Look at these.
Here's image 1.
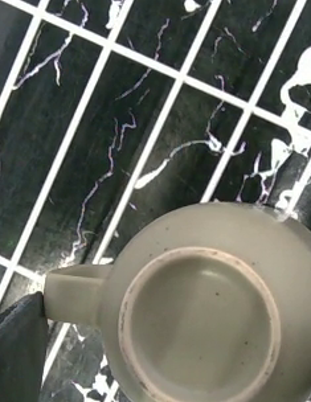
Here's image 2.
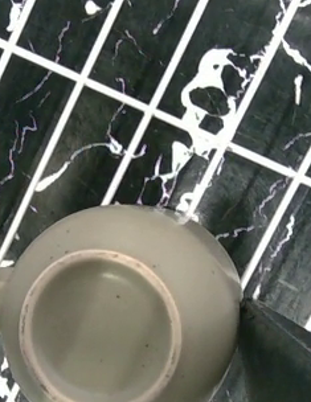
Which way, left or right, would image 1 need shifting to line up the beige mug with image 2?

left

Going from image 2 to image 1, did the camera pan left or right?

left

